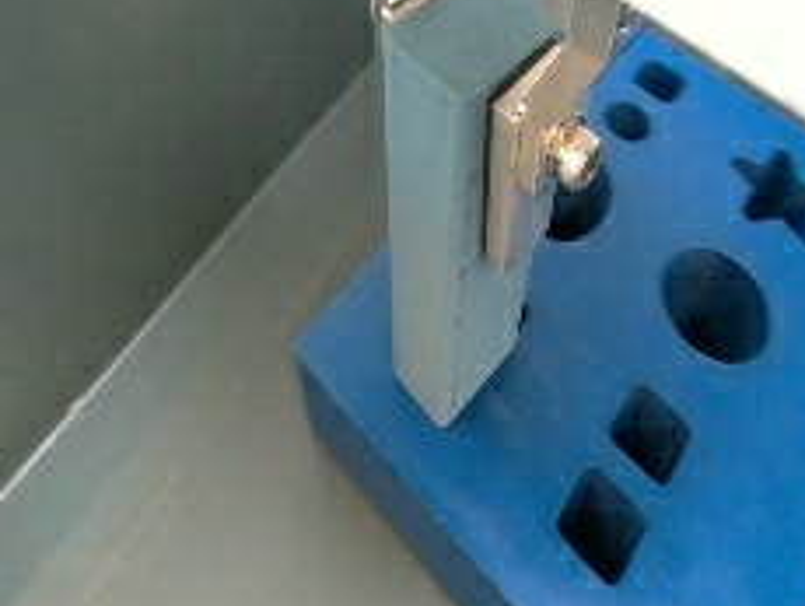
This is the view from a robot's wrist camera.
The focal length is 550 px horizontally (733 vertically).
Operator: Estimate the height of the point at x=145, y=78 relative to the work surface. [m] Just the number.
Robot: 0.067
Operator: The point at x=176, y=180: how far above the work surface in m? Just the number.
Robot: 0.031
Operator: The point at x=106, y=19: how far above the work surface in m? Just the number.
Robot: 0.089
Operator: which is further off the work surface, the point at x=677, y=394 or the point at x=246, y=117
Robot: point at x=677, y=394
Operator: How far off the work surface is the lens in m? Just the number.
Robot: 0.218
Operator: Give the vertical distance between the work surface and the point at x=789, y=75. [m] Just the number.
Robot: 0.181
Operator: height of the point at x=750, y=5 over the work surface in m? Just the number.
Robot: 0.185
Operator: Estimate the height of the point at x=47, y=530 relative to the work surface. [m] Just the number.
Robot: 0.000
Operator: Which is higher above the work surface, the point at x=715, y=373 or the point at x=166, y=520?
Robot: point at x=715, y=373
